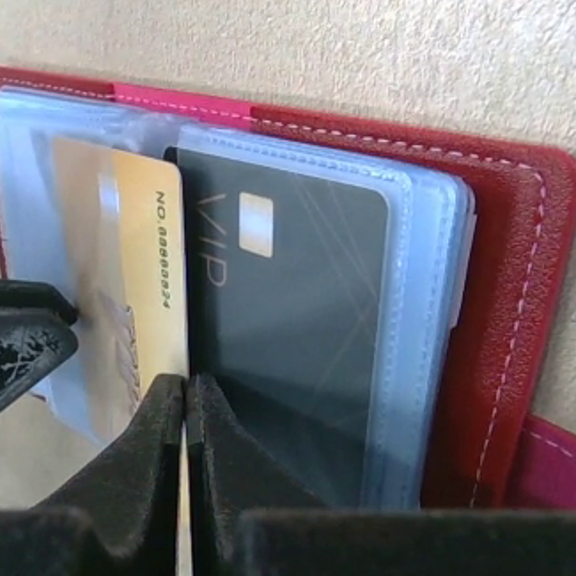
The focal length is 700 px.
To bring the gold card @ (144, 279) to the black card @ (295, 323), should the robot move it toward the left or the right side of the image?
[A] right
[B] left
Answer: A
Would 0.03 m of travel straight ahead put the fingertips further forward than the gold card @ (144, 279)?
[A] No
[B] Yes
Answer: B
